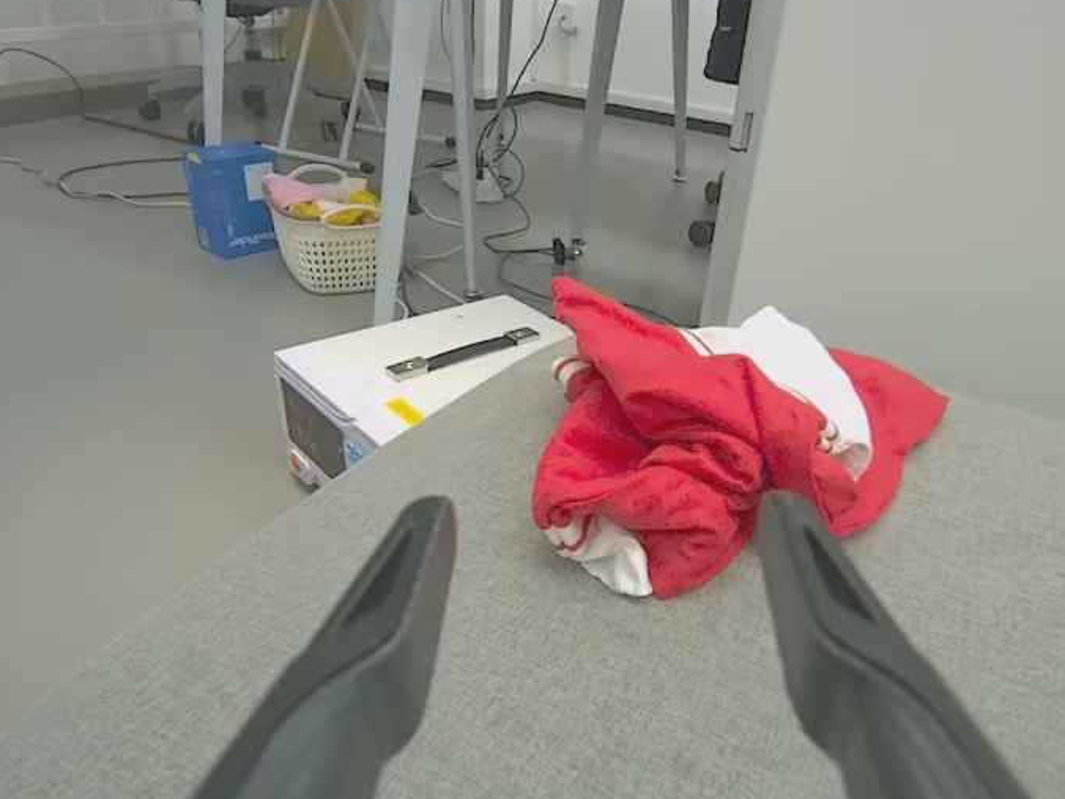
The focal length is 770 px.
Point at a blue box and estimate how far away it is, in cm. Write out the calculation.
Pixel: (230, 167)
Opposite edges: (228, 144), (232, 257)
Size in the image = √((232 - 228)² + (257 - 144)²) = 113 px
Actual size ≈ 20.4 cm
Depth = focal length × actual size / size in the image = 770 × 20.4 / 113 = 139.0 cm
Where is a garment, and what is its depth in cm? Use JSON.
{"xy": [684, 435], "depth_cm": 29.4}
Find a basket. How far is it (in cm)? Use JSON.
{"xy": [328, 251], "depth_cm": 131.9}
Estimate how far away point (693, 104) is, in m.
2.714
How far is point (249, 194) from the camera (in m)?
1.452
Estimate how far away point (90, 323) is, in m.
1.247
